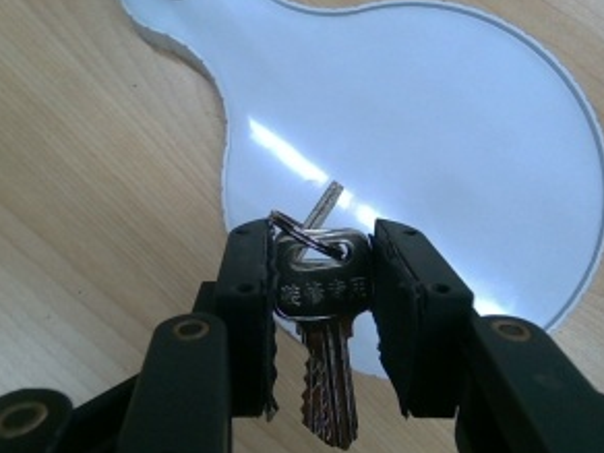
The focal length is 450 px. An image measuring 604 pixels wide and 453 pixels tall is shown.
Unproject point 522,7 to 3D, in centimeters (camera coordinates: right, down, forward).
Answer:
(10.5, -10.5, 22.0)

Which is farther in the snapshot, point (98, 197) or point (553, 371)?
point (98, 197)

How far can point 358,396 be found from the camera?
0.660 feet

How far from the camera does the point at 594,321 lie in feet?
0.674

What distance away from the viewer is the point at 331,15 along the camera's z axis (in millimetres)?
208

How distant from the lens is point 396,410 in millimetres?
201

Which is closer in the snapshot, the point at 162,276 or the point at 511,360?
the point at 511,360

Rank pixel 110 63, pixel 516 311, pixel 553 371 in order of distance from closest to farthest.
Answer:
pixel 553 371
pixel 516 311
pixel 110 63

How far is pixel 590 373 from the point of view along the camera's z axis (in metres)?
0.203

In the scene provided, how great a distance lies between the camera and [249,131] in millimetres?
199

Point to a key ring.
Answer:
(305,236)

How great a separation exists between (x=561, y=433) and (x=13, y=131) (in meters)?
0.243

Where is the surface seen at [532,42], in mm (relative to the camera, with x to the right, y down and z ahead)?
(103, -83, 206)

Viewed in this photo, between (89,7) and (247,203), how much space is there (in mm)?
129

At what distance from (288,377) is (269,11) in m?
0.167

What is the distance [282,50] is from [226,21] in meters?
0.029

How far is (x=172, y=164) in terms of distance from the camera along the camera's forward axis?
21.1 cm

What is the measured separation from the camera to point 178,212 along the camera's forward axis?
20.9 cm
